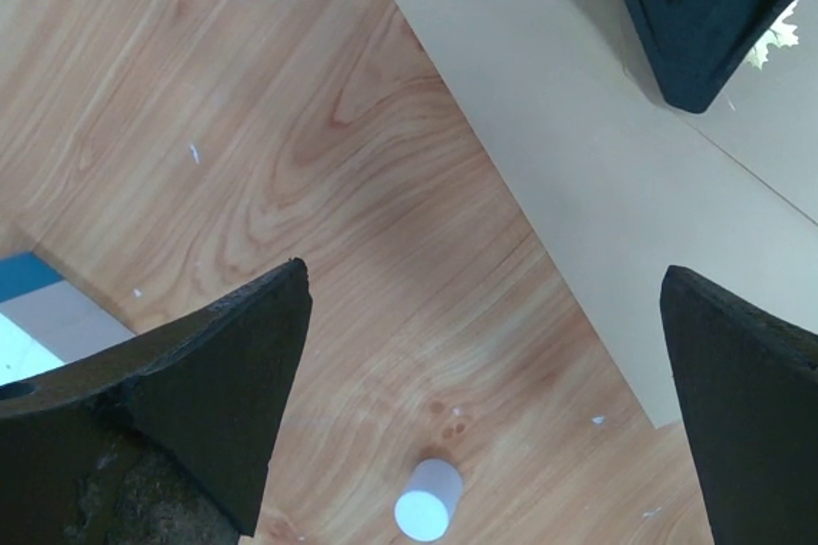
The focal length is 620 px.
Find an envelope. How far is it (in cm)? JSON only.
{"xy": [768, 192], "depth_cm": 19.1}
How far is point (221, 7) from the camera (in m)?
0.21
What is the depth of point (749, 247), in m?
0.20
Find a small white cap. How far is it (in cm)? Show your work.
Position in the image: (431, 495)
Opposite edges: (405, 488), (452, 512)
Size in the image = sqrt((452 - 405)^2 + (512 - 488)^2) = 53 px
Physical size: about 1.8 cm
Distance from the camera = focal length * physical size / size in the image = 620 * 1.8 / 53 = 21.1 cm
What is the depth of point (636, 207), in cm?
20.0
